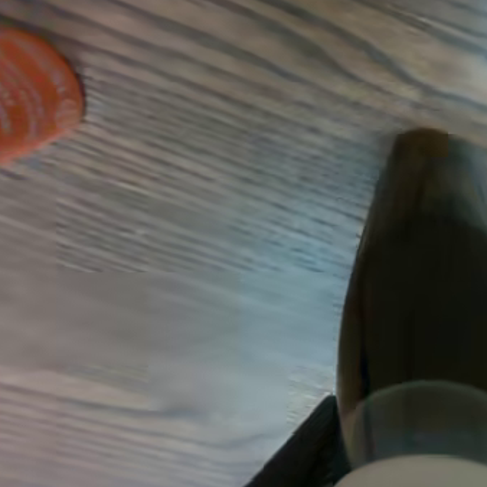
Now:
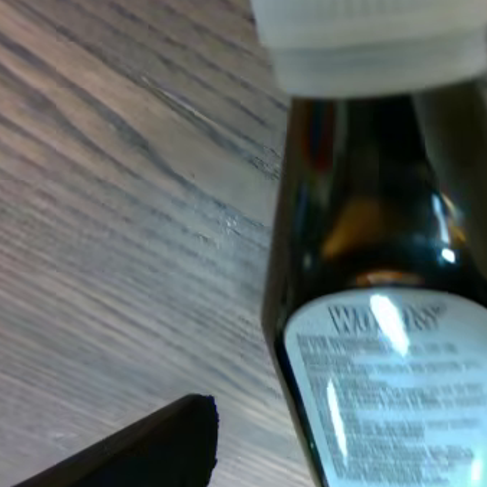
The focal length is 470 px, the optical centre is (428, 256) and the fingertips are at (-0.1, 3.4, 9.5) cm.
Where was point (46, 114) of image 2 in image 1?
[316, 59]
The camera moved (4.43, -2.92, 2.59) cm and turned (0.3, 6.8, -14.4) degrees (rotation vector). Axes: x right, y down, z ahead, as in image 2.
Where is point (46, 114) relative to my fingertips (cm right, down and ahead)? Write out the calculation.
Match in image 1: (316, 59)
Lens distortion: small
Corrected for the turn = (316, 59) rotated by (-0.3, -6.8, 14.4) degrees = (311, 27)
Shift in x = 311 − 46 = 265 px
Pixels from centre = 311 − 428 = -117 px
Depth = (focal length × move right − pixels from centre × move ahead) / shift = (470 × 4.43 − (-117) × 2.59) / 265 = (2082.1 − (-303.03)) / 265 = 2385.13 / 265 = 9.0 cm
Right of the camera = (x − centre x) × depth / focal length = (46 − 428) × 9.0 / 470 = -7.3 cm
Down from the camera = (y − centre y) × depth / focal length = (114 − 256) × 9.0 / 470 = -2.7 cm
Offset = (right, down, depth) − fingertips = (-7.3, -2.7, 9.0) − (-0.1, 3.4, 9.5) = (-7.2, -6.1, -0.5) cm
Between the fingers? no
